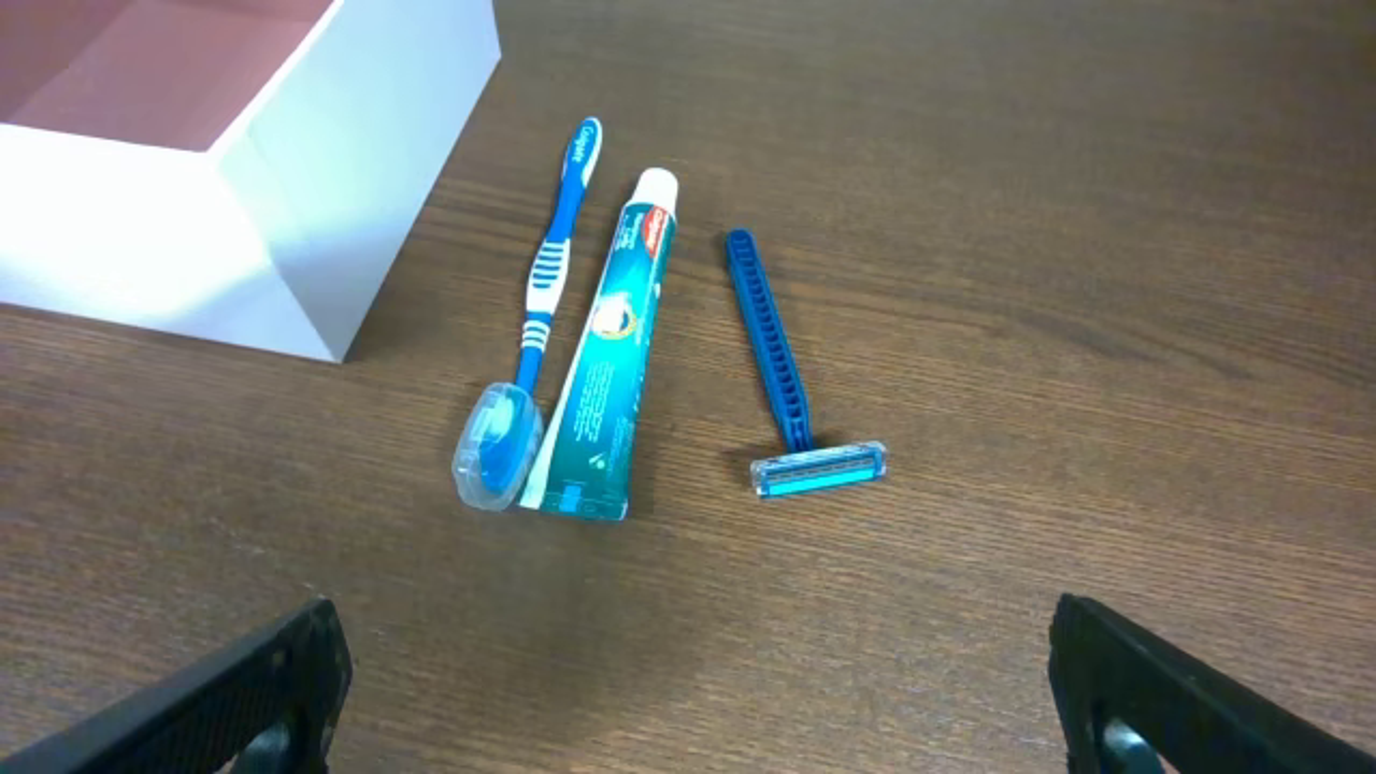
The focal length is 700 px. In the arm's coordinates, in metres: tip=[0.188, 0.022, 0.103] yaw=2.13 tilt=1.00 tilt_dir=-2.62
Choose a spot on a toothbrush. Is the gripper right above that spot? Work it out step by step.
Toothbrush: pixel (499, 441)
Where the gripper would land: (656, 736)
Error right in the picture ≈ -0.050 m
Error up in the picture ≈ 0.078 m
Picture right, in the arm's axes = (cos(yaw), sin(yaw)) = (cos(2.13), sin(2.13)) = (-0.531, 0.848)
Picture up, in the arm's axes = (-sin(yaw), cos(yaw)) = (-0.848, -0.531)
Move = error right * picture right + error up * picture up = -0.050 * (-0.531, 0.848) + 0.078 * (-0.848, -0.531) = (-0.040, -0.084) m
Target = tip + move = (0.188, 0.022) + (-0.040, -0.084) = (0.148, -0.062) m
Distance to move = sqrt((-0.040)^2 + (-0.084)^2) = 0.093 m
Lined up (within 0.02 m)? 0.093 >= 0.02, so no
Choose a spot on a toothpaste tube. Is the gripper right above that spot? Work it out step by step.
Toothpaste tube: pixel (581, 474)
Where the gripper would land: (656, 736)
Error right in the picture ≈ -0.025 m
Error up in the picture ≈ 0.073 m
Picture right, in the arm's axes = (cos(yaw), sin(yaw)) = (cos(2.13), sin(2.13)) = (-0.531, 0.848)
Picture up, in the arm's axes = (-sin(yaw), cos(yaw)) = (-0.848, -0.531)
Move = error right * picture right + error up * picture up = -0.025 * (-0.531, 0.848) + 0.073 * (-0.848, -0.531) = (-0.049, -0.060) m
Target = tip + move = (0.188, 0.022) + (-0.049, -0.060) = (0.139, -0.038) m
Distance to move = sqrt((-0.049)^2 + (-0.060)^2) = 0.077 m
Lined up (within 0.02 m)? 0.077 >= 0.02, so no
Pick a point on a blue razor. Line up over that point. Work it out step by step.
Blue razor: pixel (809, 469)
Where the gripper would land: (656, 736)
Error right in the picture ≈ 0.046 m
Error up in the picture ≈ 0.074 m
Picture right, in the arm's axes = (cos(yaw), sin(yaw)) = (cos(2.13), sin(2.13)) = (-0.531, 0.848)
Picture up, in the arm's axes = (-sin(yaw), cos(yaw)) = (-0.848, -0.531)
Move = error right * picture right + error up * picture up = 0.046 * (-0.531, 0.848) + 0.074 * (-0.848, -0.531) = (-0.087, 0.000) m
Target = tip + move = (0.188, 0.022) + (-0.087, 0.000) = (0.101, 0.022) m
Distance to move = sqrt((-0.087)^2 + 0.000^2) = 0.087 m
Lined up already (within 0.02 m)? 0.087 >= 0.02, so no
